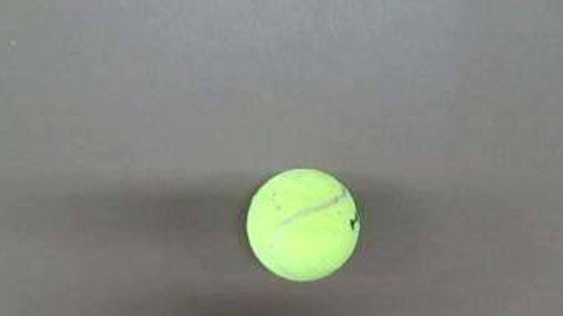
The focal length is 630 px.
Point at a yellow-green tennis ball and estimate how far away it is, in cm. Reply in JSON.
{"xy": [302, 220], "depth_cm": 33.4}
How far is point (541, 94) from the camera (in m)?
0.35
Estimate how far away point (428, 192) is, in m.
0.36
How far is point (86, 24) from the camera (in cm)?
34.1
